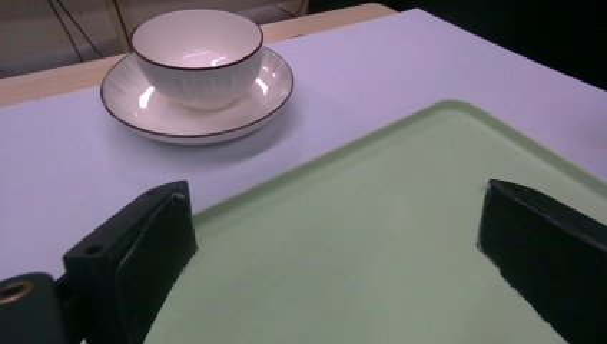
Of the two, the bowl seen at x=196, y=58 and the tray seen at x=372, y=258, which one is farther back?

I'd go with the bowl.

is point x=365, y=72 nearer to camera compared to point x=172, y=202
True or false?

False.

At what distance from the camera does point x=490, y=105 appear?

About 370 mm from the camera.

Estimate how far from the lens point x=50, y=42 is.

Looks like 1093 mm.

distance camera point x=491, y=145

Estimated at 314 mm.

